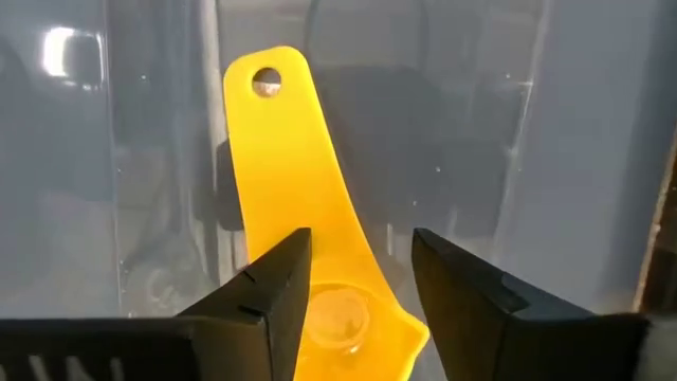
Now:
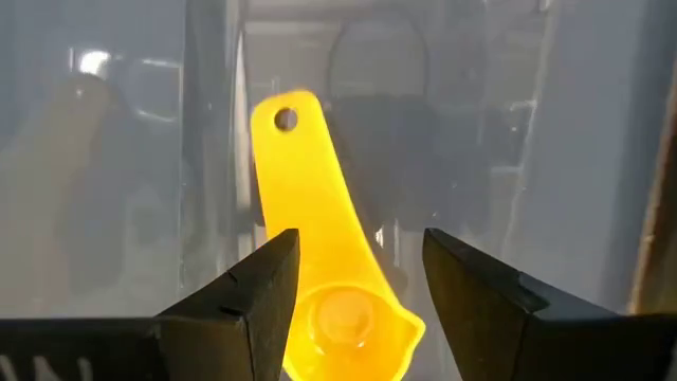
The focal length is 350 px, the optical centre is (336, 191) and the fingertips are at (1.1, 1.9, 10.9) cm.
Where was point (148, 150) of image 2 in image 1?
[67, 125]
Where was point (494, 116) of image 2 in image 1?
[489, 96]
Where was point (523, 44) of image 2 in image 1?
[520, 20]
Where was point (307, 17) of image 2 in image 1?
out of view
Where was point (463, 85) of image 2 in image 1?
[458, 58]
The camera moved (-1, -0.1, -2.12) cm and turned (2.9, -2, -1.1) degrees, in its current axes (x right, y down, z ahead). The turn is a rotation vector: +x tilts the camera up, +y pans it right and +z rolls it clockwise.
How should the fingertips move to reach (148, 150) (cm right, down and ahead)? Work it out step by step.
Match in image 1: (67, 125)
Lens distortion: small
Without the rotation = (67, 125) rotated by (-2.9, 2, 1.1) degrees = (89, 140)
Shift in x = 89 - 148 = -59 px
Pixels from centre = 89 - 336 = -247 px
Depth = (focal length · move right - pixels from centre · move ahead) / shift = (350 · (-1) - (-247) · (-2.12)) / (-59) = (-350 - 523.64) / (-59) = -873.64 / (-59) = 14.8 cm
Right of the camera = (x - centre x) · depth / focal length = (148 - 336) · 14.8 / 350 = -7.9 cm
Down from the camera = (y - centre y) · depth / focal length = (150 - 191) · 14.8 / 350 = -1.7 cm
From the fingertips = (right, down, depth) - fingertips = (-7.9, -1.7, 14.8) - (1.1, 1.9, 10.9) = (-9.0, -3.6, 3.9) cm
Between the fingers? no
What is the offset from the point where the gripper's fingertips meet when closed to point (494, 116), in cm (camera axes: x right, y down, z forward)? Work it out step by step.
Match in image 1: (489, 96)
Lens distortion: small
Without the rotation = (489, 96) rotated by (-2.9, 2, 1.1) degrees = (503, 116)
Shift in x = 503 - 494 = 9 px, too small to triangulate
Depth ≈ 13.3 cm
Right of the camera = (x - centre x) · depth / focal length = (494 - 336) · 13.3 / 350 = 6.0 cm
Down from the camera = (y - centre y) · depth / focal length = (116 - 191) · 13.3 / 350 = -2.9 cm
From the fingertips = (right, down, depth) - fingertips = (6.0, -2.9, 13.3) - (1.1, 1.9, 10.9) = (4.9, -4.8, 2.4) cm
Between the fingers? no
